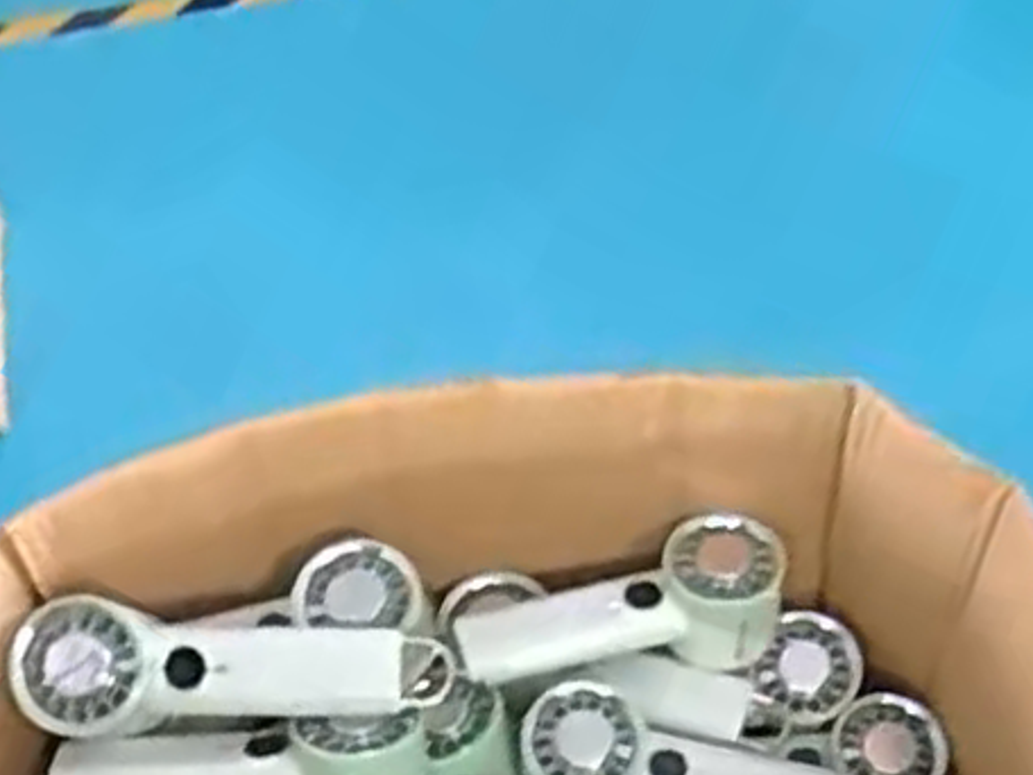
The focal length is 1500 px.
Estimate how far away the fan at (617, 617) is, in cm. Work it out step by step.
Edge pixels: (453, 621), (782, 600)
Physical size ≈ 18.0 cm
Size in the image = √((782 - 453)² + (621 - 600)²) = 330 px
Depth = focal length × physical size / size in the image = 1500 × 18.0 / 330 = 81.8 cm
